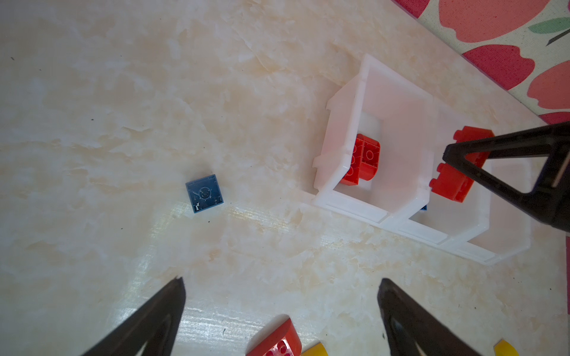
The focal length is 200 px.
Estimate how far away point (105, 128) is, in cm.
21.5
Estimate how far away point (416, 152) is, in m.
0.264
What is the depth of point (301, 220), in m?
0.277
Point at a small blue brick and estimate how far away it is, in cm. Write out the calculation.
Position in the image: (204, 193)
Edge pixels: (190, 198), (219, 189)
Apparent size = √((219 - 190)² + (198 - 189)²) = 30 px
Real size ≈ 3.2 cm
Depth = focal length × real size / apparent size = 200 × 3.2 / 30 = 21.3 cm
